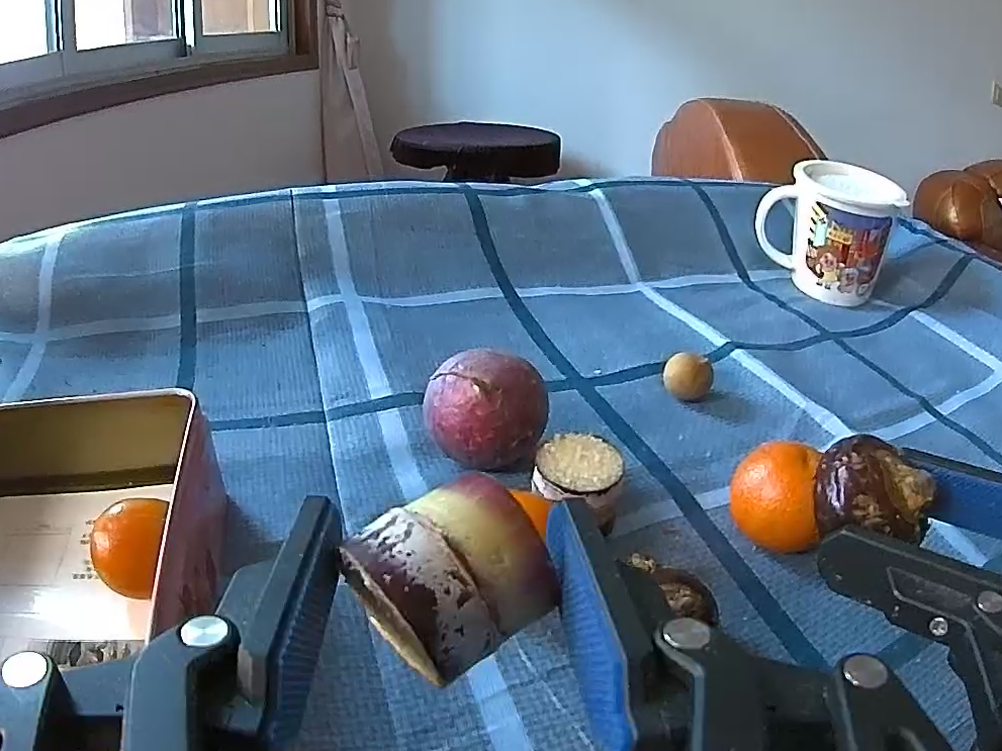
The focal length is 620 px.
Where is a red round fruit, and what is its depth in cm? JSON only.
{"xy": [485, 402], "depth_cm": 23.7}
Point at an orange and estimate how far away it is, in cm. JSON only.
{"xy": [772, 484], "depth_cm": 20.3}
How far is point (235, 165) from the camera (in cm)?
185.8
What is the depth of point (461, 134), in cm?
218.3
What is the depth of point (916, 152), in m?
2.035
